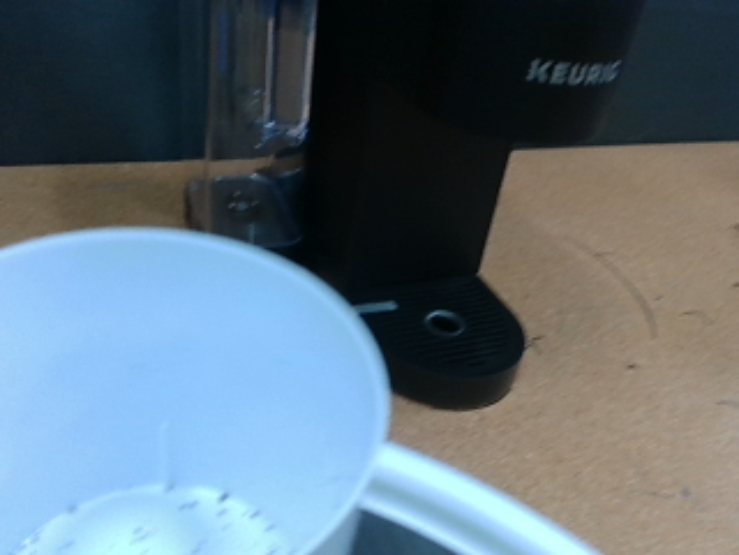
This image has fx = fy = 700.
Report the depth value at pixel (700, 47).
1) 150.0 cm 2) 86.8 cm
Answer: 2
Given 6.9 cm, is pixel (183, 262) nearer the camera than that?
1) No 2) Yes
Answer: 1
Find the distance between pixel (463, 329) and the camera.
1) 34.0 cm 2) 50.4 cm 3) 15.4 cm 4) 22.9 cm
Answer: 2
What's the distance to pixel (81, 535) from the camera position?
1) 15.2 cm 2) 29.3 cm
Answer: 1
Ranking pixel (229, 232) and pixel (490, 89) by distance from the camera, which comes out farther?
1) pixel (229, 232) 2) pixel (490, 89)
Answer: 1
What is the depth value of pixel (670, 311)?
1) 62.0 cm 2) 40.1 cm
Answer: 1
